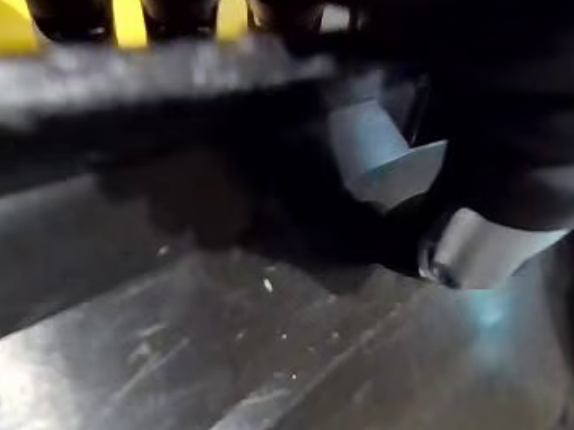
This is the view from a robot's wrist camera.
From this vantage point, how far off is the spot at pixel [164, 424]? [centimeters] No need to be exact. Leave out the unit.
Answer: 8
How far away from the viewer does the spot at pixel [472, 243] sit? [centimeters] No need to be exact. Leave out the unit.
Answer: 8
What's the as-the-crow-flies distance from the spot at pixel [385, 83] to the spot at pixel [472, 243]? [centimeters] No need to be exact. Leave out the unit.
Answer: 4
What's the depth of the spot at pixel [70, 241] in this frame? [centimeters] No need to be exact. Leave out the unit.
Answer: 8
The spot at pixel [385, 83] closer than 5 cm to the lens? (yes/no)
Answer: no
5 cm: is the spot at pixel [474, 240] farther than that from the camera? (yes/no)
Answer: yes
